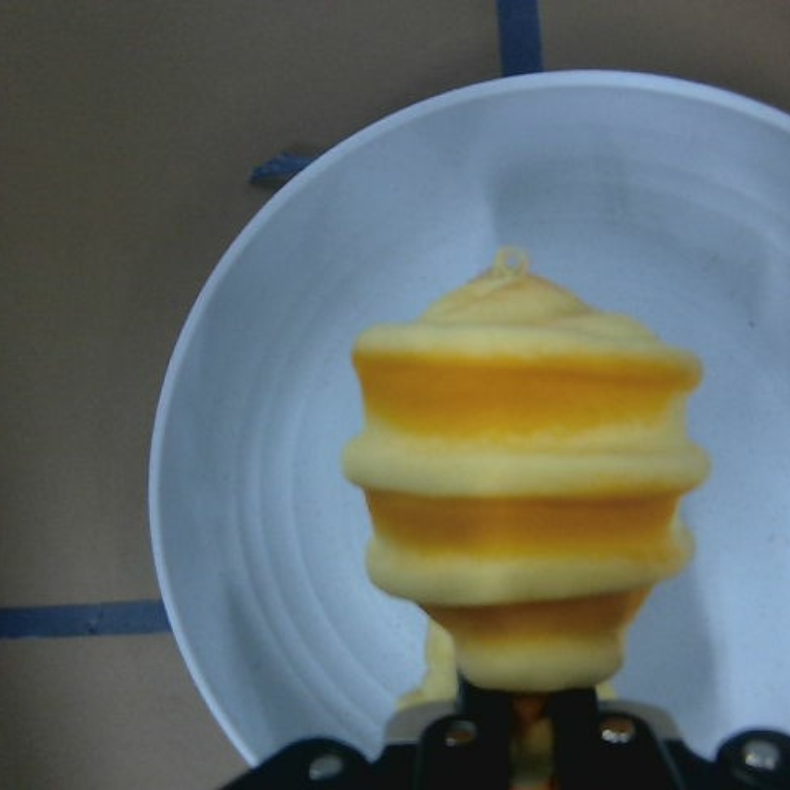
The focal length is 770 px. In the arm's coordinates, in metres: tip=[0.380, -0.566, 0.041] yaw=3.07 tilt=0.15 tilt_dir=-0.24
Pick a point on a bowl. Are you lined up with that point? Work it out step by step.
Bowl: pixel (703, 214)
Going straight down, the gripper lands at: (515, 670)
Gap right in the image ≈ 0.043 m
Gap up in the image ≈ 0.096 m
Image right, in the arm's axes = (cos(yaw), sin(yaw)) = (cos(3.07), sin(3.07)) = (-0.997, 0.072)
Image up, in the arm's axes = (-sin(yaw), cos(yaw)) = (-0.072, -0.997)
Move = gap right * image right + gap up * image up = 0.043 * (-0.997, 0.072) + 0.096 * (-0.072, -0.997) = (-0.050, -0.093) m
Target = tip + move = (0.380, -0.566) + (-0.050, -0.093) = (0.330, -0.659) m
Distance to move = sqrt((-0.050)^2 + (-0.093)^2) = 0.106 m
Lined up (within 0.02 m)? 0.106 >= 0.02, so no
